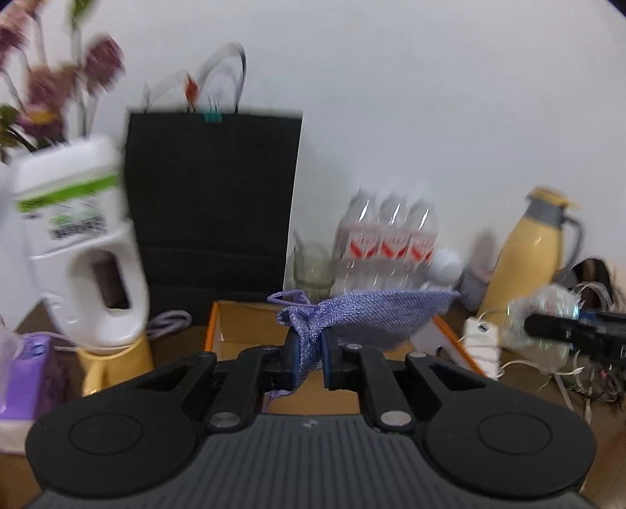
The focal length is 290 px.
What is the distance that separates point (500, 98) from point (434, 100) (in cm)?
18.6

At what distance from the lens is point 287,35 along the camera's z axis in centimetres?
37.4

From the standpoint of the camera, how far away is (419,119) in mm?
473

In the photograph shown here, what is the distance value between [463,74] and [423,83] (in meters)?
0.107

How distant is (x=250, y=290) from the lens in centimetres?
43.3

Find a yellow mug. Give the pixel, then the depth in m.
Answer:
(124, 367), 0.255 m

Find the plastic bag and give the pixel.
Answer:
[546, 305]

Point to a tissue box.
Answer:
[24,375]

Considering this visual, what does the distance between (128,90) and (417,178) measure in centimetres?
55.6

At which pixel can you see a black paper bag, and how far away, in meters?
(213, 203), 0.376 meters

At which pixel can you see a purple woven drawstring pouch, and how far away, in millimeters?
(376,317), 141 millimeters

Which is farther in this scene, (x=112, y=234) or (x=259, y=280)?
(x=259, y=280)

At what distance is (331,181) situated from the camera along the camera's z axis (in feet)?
1.644

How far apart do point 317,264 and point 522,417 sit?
49.4 cm

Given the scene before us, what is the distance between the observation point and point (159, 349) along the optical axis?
36.6cm

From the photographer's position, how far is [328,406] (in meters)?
0.327

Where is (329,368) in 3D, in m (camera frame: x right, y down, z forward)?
(0.006, 0.036, 0.096)

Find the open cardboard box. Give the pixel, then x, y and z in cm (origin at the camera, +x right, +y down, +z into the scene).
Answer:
[251,328], at (-8.7, 9.5, 40.5)

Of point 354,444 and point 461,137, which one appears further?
point 461,137

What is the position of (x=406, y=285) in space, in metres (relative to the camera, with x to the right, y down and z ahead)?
(0.193, 0.048, 0.577)

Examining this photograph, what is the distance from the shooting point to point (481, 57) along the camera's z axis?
42.0 centimetres

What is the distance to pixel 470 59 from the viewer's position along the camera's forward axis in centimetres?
42.2

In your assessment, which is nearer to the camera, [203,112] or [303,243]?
[203,112]
